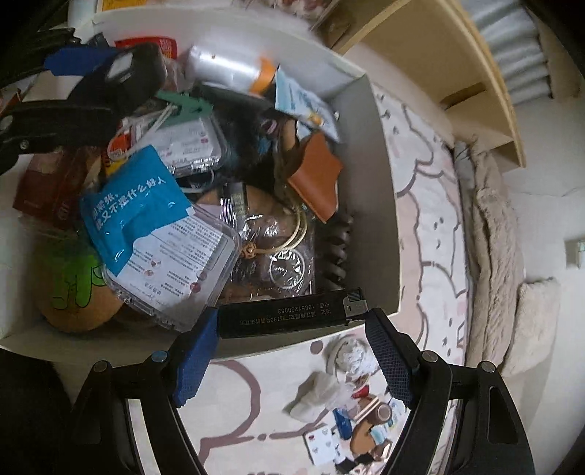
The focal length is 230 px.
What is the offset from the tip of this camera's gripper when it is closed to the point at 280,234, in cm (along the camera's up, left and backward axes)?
(4.8, 1.1, -2.6)

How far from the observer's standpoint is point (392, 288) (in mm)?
181

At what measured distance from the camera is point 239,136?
159mm

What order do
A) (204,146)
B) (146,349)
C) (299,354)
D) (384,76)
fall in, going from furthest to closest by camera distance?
(384,76) → (299,354) → (204,146) → (146,349)

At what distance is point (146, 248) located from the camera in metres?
0.11

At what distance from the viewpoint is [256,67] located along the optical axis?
0.525ft

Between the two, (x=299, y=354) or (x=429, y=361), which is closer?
(x=429, y=361)

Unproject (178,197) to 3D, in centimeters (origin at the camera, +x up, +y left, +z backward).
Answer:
(3.1, 6.6, -11.5)

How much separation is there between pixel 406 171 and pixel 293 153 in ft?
1.15

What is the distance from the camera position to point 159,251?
0.391 feet

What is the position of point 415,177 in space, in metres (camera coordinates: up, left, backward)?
(0.164, -0.266, -0.431)

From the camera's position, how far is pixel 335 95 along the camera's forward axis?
235 millimetres

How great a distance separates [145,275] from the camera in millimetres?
110

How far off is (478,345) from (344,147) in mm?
771

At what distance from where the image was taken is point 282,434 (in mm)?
222

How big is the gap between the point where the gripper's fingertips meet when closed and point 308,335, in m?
0.02

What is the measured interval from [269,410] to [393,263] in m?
0.22

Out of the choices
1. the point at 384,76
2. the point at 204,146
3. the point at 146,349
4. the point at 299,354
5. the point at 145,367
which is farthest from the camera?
the point at 384,76

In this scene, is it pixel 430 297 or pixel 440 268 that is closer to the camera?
pixel 430 297

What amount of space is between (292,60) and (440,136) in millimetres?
610

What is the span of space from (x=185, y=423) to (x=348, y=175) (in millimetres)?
321

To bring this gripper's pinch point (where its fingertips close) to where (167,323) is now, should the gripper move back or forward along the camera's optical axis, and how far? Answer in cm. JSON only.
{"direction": "back", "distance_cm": 1.9}

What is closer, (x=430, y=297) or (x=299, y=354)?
(x=299, y=354)

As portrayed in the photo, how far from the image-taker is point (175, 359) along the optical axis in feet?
0.22

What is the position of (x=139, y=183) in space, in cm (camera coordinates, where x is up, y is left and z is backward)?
(3.9, 8.8, -10.2)

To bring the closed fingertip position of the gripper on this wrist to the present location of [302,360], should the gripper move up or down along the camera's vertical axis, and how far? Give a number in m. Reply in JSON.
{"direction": "down", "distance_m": 0.097}

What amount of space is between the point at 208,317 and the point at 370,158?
0.20 meters
